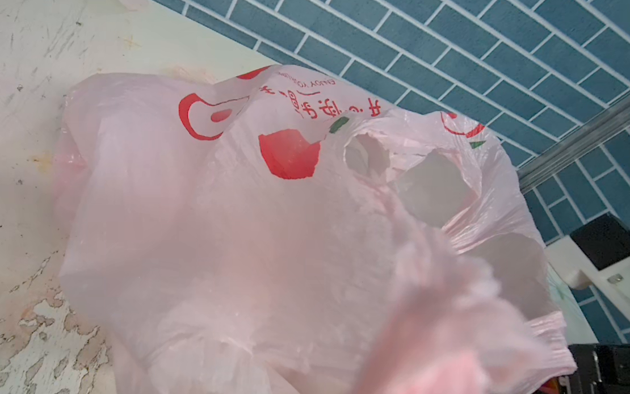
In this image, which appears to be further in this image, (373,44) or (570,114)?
(570,114)

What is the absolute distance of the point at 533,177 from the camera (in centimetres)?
101.8

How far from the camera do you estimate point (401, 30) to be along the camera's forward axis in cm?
69.8

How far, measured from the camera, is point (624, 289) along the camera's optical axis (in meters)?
0.292

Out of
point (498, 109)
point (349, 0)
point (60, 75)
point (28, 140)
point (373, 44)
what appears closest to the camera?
point (28, 140)

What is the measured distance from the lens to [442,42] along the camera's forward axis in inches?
28.78

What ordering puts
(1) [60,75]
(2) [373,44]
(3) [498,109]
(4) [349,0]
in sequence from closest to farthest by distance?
(1) [60,75], (4) [349,0], (2) [373,44], (3) [498,109]

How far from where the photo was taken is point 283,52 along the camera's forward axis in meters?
0.676

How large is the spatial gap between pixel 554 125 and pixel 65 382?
98.6 cm

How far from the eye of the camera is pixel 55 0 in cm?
41.1

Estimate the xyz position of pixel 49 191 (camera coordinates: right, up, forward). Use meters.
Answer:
(-0.219, 0.006, 0.275)

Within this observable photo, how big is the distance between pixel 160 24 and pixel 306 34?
249 mm

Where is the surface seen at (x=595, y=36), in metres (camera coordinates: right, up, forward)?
(0.442, 0.244, 0.787)

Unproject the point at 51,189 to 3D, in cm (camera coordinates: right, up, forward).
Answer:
(-21.9, 0.7, 27.7)

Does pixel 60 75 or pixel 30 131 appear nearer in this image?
pixel 30 131

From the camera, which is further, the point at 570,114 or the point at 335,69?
the point at 570,114

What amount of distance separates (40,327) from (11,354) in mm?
23

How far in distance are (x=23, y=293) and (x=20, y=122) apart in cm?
15.7

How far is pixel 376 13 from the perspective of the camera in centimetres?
66.6

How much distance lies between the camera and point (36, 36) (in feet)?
1.185

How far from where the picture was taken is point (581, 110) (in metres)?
0.917

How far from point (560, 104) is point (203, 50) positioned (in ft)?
2.346

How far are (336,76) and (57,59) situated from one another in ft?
1.584
